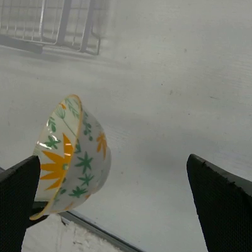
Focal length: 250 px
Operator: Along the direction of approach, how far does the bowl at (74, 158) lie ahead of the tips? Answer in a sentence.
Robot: The remaining forward travel before the fingers are even with the bowl at (74, 158) is 0.020 meters.
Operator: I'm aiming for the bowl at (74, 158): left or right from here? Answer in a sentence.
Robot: In this image, the bowl at (74, 158) sits on the gripper's left.
